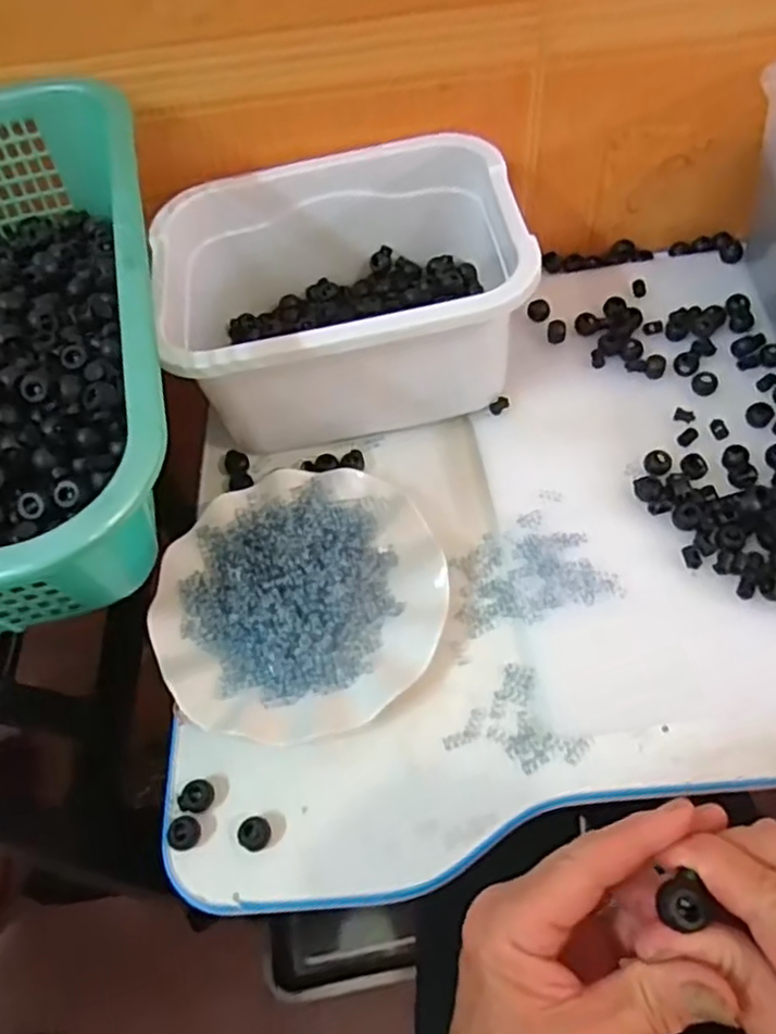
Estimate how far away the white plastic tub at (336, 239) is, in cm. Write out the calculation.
Endpoints: (157, 333), (541, 256)
Physical span ≈ 28.5 cm
Span in pixels = √((541 − 157)² + (333 − 256)²) = 392 px
Focal length ≈ 730 px
Depth = focal length × physical span ÷ span in pixels = 730 × 28.5 ÷ 392 = 53.1 cm
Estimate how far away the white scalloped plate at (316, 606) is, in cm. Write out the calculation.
Endpoints: (149, 608), (448, 608)
Physical span ≈ 18.8 cm
Span in pixels = 448 − 149 = 299 px
Depth = focal length × physical span ÷ span in pixels = 730 × 18.8 ÷ 299 = 45.9 cm
